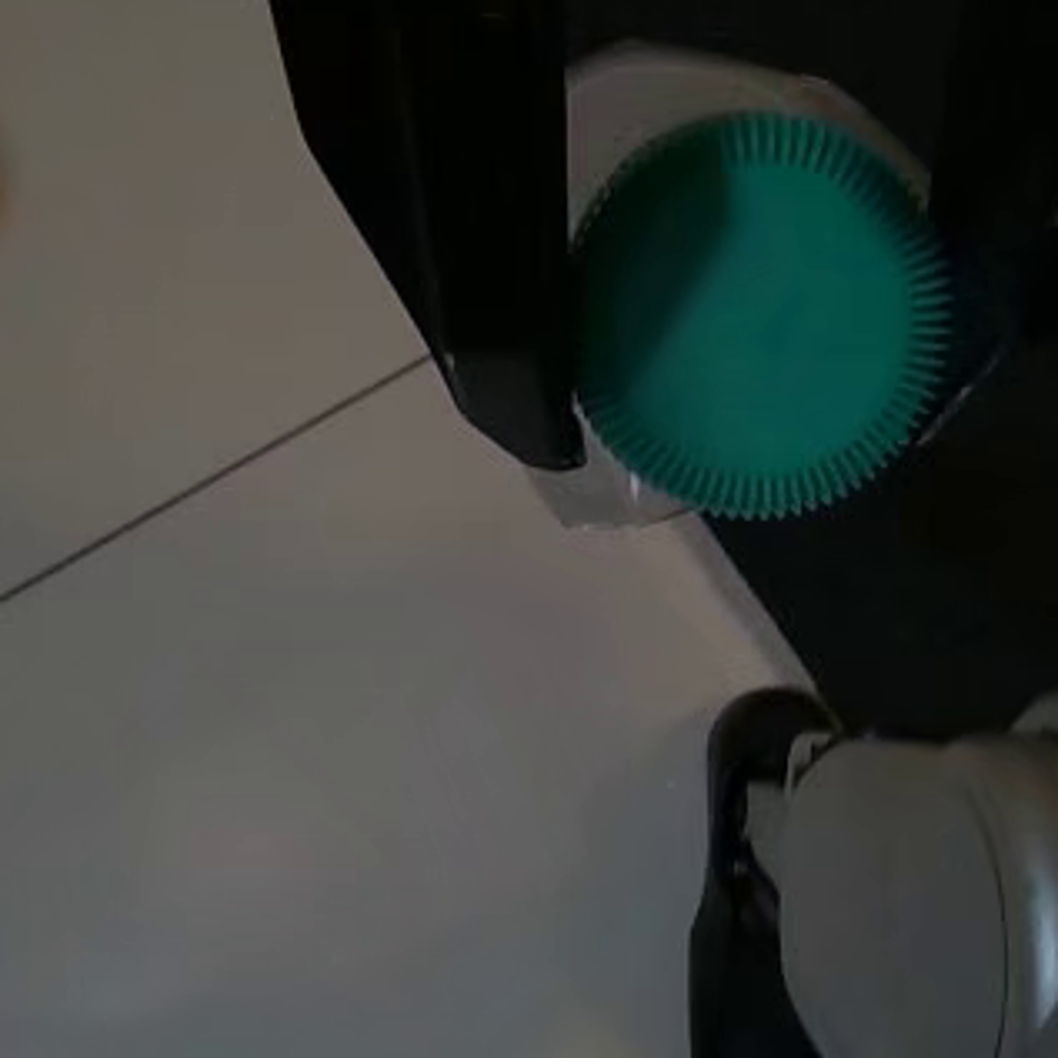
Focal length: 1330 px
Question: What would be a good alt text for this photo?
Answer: A dim close-up of a green ridged cap beside a black gripper finger, above a pale surface with a thin dark line.

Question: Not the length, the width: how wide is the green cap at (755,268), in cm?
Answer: 3.0 cm

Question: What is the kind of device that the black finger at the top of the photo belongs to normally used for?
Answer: It is used for gripping and holding objects so they can be moved.

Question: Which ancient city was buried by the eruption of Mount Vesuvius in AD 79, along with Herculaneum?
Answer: Pompeii

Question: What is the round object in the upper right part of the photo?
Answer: A green ridged cap

